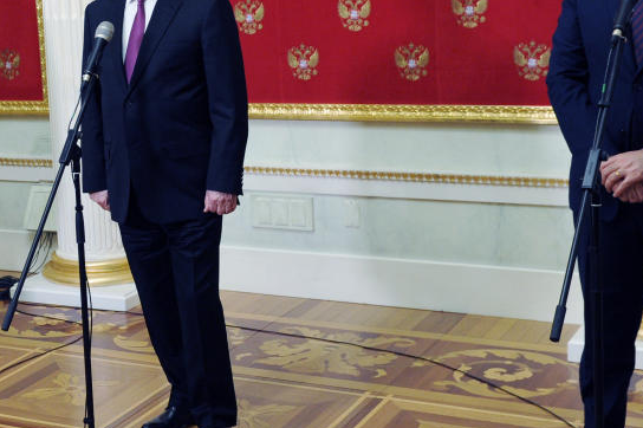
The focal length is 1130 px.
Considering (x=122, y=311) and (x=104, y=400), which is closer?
(x=104, y=400)

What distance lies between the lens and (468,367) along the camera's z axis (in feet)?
13.1

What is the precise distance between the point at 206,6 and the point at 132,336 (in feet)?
5.85

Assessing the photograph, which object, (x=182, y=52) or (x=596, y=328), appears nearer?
(x=596, y=328)

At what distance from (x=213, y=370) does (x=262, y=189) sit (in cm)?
185

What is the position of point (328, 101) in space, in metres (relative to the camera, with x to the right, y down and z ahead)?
(0.03, -0.47, 4.72)

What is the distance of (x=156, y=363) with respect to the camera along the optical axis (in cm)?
406

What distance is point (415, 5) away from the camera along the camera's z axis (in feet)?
14.6

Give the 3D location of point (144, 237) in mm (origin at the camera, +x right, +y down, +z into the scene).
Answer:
(-499, 66, 3172)

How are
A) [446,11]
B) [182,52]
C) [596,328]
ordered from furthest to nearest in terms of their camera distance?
[446,11]
[182,52]
[596,328]

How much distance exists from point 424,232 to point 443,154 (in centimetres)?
33

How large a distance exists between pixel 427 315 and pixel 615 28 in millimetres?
2498

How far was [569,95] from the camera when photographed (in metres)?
2.75

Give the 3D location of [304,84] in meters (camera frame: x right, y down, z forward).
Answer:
(-0.07, -0.54, 4.74)

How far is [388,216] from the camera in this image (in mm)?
4720

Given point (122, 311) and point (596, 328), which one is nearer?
point (596, 328)

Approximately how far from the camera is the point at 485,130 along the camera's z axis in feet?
14.7

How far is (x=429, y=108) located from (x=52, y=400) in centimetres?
187

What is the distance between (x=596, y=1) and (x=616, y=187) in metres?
0.44

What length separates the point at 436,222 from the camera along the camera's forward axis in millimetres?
4643

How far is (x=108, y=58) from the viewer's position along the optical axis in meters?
3.08

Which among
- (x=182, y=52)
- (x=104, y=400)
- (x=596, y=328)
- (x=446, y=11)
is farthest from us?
(x=446, y=11)

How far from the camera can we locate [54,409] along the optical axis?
3.63 meters
